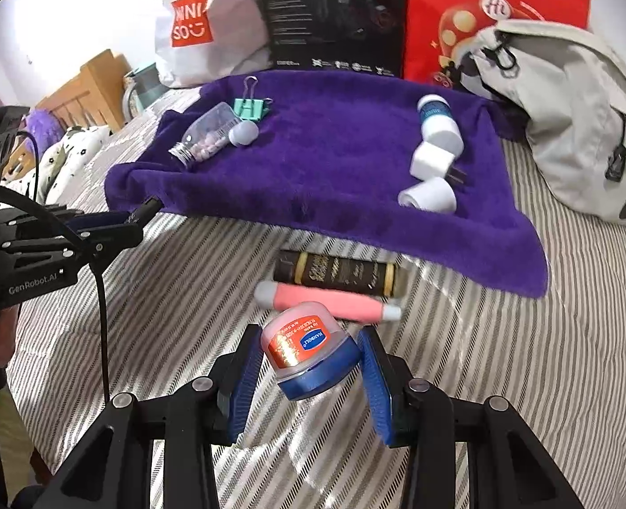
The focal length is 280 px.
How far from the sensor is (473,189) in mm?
200

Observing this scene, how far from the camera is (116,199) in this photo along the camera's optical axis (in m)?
0.220

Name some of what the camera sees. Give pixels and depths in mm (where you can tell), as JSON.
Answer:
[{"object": "jar", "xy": [307, 353], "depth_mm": 99}, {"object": "pink tube", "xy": [328, 300]}]

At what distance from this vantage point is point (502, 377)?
0.125 metres

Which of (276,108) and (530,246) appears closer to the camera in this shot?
(530,246)

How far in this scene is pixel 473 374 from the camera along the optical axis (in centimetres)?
13.1

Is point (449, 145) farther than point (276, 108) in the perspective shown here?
No

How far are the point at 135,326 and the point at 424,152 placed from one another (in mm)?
257

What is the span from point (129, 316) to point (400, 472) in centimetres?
21.1

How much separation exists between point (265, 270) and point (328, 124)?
173mm

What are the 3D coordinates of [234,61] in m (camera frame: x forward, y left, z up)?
(0.350, 0.126, 0.313)

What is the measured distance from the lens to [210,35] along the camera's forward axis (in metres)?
0.291

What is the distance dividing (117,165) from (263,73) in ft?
0.694

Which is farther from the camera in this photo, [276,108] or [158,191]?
[276,108]

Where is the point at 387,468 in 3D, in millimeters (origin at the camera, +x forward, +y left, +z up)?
(109, -40, -113)

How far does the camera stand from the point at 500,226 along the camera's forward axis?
0.474 feet

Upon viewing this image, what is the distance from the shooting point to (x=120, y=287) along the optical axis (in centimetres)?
18.8

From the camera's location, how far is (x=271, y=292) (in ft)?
0.530
